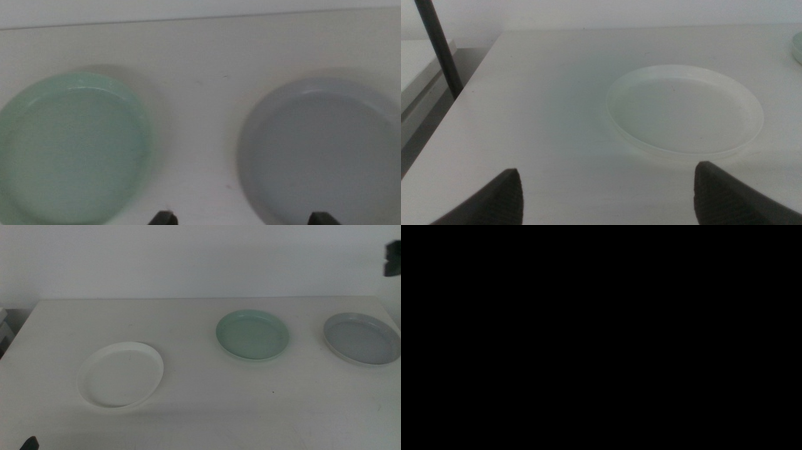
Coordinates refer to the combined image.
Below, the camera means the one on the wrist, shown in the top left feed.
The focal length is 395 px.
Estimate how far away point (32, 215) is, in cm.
41.7
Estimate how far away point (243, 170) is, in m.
0.412
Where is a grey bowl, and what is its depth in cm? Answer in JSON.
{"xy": [330, 159], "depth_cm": 41.6}
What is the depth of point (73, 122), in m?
0.447
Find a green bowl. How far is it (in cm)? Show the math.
Position in the image: (64, 154)
Endpoints: (0, 221), (130, 90)
Apparent size = sqrt((130 - 0)^2 + (221 - 90)^2) = 185 px
Physical size: about 19.1 cm
Depth = focal length * physical size / apparent size = 395 * 19.1 / 185 = 40.8 cm
